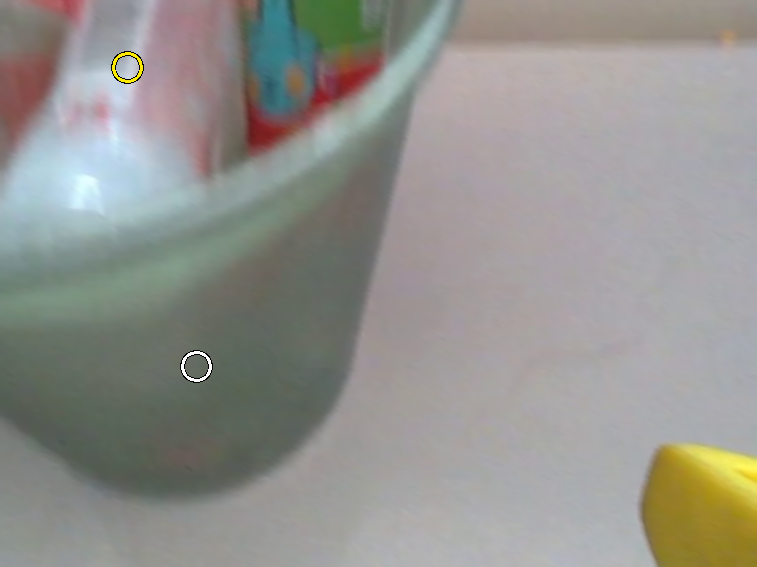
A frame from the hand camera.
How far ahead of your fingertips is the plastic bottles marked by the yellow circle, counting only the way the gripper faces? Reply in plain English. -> The plastic bottles marked by the yellow circle is 5.1 in ahead.
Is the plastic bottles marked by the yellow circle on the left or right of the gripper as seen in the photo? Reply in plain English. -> left
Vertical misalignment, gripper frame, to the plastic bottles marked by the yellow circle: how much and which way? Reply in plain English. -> 1.1 in up.
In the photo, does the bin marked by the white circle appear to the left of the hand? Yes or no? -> yes
